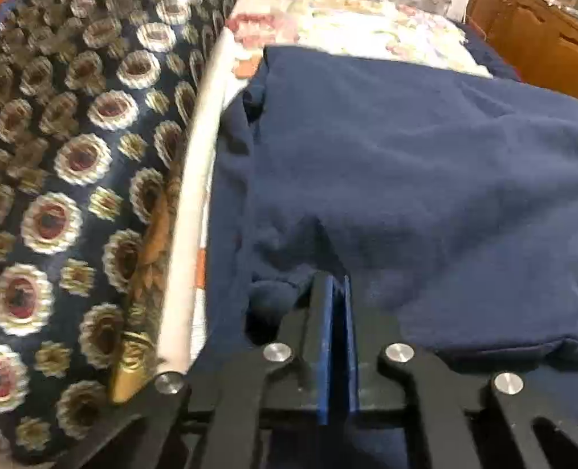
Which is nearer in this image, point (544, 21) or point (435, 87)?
point (435, 87)

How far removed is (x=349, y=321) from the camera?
0.09 metres

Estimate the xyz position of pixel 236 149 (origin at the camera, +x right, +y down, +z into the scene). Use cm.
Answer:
(-2.7, -4.2, 17.2)

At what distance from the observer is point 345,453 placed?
0.10 metres

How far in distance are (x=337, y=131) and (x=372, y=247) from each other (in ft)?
0.23

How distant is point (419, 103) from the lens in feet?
0.66

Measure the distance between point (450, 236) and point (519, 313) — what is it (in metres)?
0.05

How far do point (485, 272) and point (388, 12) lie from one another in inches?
49.37

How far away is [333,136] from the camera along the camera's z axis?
0.17 m

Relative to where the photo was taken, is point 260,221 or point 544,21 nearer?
point 260,221

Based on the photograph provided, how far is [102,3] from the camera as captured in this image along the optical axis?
0.15m

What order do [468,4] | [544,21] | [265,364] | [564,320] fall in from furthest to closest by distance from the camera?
[468,4] > [544,21] > [564,320] > [265,364]

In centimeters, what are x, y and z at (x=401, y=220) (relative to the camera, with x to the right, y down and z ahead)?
(4.7, -0.5, 14.3)

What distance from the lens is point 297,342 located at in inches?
3.41

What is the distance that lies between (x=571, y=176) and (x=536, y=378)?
0.13 m

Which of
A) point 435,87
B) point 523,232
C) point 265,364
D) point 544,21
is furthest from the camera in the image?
point 544,21

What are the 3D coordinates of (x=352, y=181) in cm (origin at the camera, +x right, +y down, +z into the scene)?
(2.9, -2.4, 15.7)

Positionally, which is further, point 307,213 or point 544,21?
point 544,21

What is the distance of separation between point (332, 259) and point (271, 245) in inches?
0.99

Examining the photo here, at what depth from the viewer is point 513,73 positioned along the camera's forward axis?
89.2 cm

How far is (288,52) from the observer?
0.22 m

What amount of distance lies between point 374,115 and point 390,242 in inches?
3.43

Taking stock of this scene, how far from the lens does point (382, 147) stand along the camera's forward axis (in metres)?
0.17
